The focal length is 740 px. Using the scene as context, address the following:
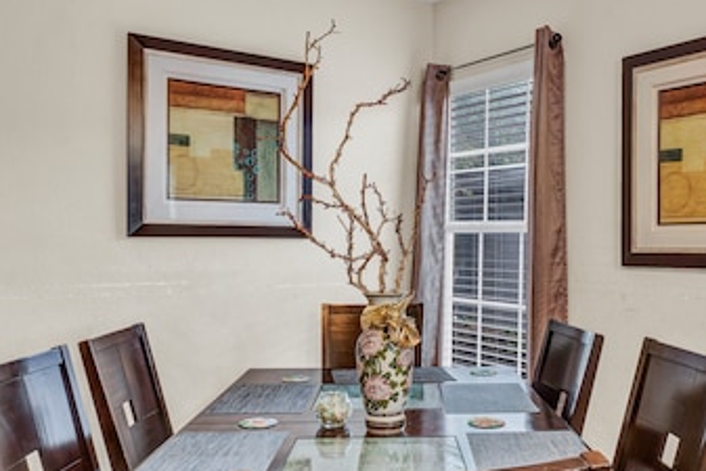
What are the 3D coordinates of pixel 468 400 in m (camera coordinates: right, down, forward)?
(0.35, 0.50, 2.17)

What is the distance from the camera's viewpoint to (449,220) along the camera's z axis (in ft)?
12.5

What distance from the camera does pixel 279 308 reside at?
3511mm

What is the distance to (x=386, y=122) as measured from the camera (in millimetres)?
3827

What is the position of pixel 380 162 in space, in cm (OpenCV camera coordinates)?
(15, -37, 380)

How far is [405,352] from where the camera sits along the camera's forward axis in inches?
76.8

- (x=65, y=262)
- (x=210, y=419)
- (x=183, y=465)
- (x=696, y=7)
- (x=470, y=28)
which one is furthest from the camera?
(x=470, y=28)

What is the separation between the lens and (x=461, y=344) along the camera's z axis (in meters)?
3.78

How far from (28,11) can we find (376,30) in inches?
61.2

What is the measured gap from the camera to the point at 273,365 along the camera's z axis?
348 cm

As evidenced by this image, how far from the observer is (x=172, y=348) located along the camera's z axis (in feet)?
10.7

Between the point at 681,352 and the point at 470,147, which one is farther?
the point at 470,147

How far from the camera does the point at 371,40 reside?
3766mm

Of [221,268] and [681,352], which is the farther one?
[221,268]

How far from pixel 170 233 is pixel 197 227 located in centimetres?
12

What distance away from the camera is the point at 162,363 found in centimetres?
324

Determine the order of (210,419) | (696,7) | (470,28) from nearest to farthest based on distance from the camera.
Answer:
(210,419) → (696,7) → (470,28)

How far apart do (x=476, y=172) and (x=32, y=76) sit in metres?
1.96

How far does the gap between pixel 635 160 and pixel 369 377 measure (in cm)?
154

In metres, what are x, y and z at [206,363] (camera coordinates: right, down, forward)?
(-0.64, 0.57, 3.33)

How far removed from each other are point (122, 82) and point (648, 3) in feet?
6.90

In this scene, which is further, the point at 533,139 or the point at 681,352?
the point at 533,139

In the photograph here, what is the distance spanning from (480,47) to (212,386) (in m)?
2.03
